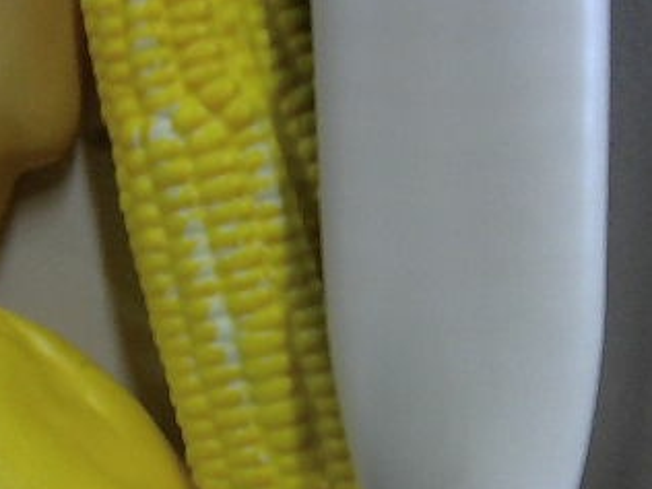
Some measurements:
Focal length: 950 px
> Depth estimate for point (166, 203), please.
That's 5.8 inches.
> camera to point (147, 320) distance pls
Somewhere near 7.4 inches.
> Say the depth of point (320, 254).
It's 5.7 inches away.
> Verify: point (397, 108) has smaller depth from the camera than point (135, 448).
yes
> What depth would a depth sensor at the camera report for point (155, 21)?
Looks like 5.6 inches.
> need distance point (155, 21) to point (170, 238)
It comes to 1.3 inches.
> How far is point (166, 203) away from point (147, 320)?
It comes to 1.8 inches.
